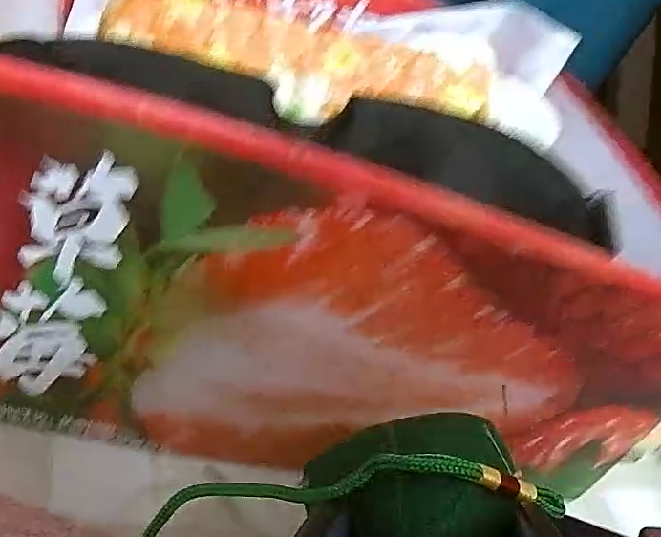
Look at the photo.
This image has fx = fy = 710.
The depth of point (110, 154) is 0.167 meters.
Point (197, 272) lies at a distance from point (110, 154) of about 0.043 meters.
From where the picture was taken, point (169, 150) is about 0.168 meters away.
In the comparison between point (197, 272) and point (515, 323), the closer to the camera is point (197, 272).
The camera sees point (236, 338) at a depth of 0.212 meters.
Point (99, 262) sits 0.187 meters from the camera.
